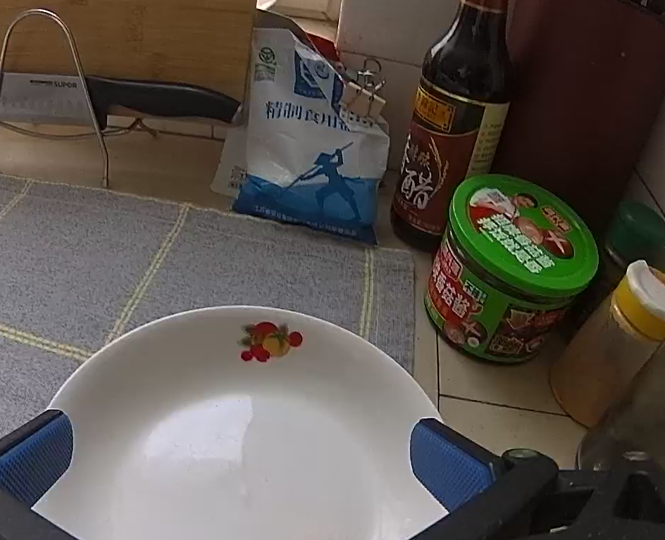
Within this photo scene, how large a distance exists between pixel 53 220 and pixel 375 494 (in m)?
0.312

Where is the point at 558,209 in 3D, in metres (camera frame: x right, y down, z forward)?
(0.157, -0.042, 0.338)

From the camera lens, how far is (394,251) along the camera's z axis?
398 mm

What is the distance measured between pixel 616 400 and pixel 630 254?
9.5cm

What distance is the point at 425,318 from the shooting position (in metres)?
0.355

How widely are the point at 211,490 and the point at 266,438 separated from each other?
4.5cm

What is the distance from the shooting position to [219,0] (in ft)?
1.227

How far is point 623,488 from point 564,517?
12 mm

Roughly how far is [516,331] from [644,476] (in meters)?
0.238

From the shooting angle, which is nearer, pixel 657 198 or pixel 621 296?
pixel 621 296

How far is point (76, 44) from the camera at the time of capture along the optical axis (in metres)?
0.376

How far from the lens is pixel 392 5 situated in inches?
15.97

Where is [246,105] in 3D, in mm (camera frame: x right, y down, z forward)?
(-66, -133, 406)

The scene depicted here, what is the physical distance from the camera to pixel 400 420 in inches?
9.12

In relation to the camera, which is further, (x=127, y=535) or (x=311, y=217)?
(x=311, y=217)

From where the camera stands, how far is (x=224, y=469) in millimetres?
227

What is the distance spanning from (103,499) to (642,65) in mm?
405

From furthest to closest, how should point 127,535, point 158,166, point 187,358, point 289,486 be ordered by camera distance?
point 158,166, point 187,358, point 289,486, point 127,535

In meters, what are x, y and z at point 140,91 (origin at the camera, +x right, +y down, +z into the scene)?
(-0.147, -0.144, 0.380)

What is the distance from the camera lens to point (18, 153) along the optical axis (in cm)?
43.4

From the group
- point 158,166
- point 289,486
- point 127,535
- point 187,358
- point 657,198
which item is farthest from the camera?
point 158,166

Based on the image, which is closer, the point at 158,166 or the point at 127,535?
the point at 127,535

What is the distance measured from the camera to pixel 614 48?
29.4 cm
